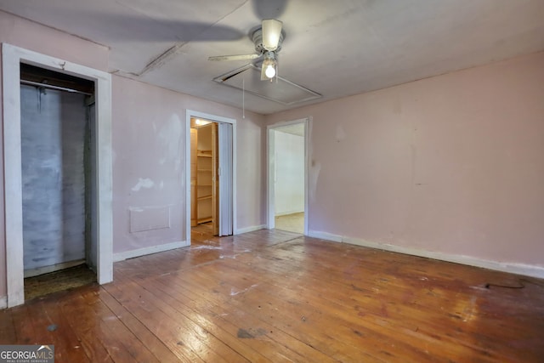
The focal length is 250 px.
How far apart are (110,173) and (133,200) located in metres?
1.01

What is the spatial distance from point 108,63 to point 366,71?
3100 millimetres

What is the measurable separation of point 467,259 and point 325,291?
210 cm

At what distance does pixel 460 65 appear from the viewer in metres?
3.05

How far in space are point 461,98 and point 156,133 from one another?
14.0 feet

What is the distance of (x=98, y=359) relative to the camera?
152cm

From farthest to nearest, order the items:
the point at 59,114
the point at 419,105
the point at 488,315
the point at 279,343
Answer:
the point at 419,105 > the point at 59,114 > the point at 488,315 > the point at 279,343

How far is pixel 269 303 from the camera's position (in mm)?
2209

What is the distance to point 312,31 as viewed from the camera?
229 centimetres

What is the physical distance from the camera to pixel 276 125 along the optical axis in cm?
528

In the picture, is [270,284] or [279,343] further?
[270,284]

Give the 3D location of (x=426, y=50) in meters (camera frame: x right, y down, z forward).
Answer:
(1.66, -1.41, 2.66)

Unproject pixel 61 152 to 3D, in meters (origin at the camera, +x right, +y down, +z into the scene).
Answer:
(-2.56, -0.35, 3.02)

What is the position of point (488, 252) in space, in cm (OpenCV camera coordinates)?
(267, 88, 305)

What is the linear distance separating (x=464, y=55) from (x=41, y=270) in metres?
5.43

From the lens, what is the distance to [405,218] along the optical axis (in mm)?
3689

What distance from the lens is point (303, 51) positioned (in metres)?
2.66

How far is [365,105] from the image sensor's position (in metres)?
4.05

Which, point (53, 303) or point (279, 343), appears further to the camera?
point (53, 303)

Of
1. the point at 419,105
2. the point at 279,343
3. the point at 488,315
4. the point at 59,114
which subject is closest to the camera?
the point at 279,343

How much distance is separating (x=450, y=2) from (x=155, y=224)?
4.16 metres

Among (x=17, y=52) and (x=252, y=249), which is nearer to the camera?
(x=17, y=52)

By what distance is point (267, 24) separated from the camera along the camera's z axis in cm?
203
